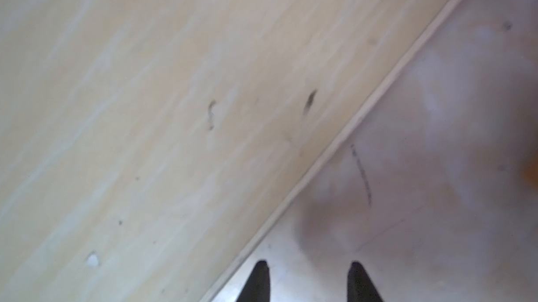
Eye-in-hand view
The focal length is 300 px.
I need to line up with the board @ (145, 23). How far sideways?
I need to move sideways to line up with the board @ (145, 23), and the move is 2.1 inches left.
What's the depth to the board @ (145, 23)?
Looking through the camera, the board @ (145, 23) is about 3.9 inches away.
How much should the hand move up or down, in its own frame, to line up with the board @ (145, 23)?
Measured in the wrist cam image, the board @ (145, 23)'s vertical distance from the end effector's aim line is 2.7 inches up.
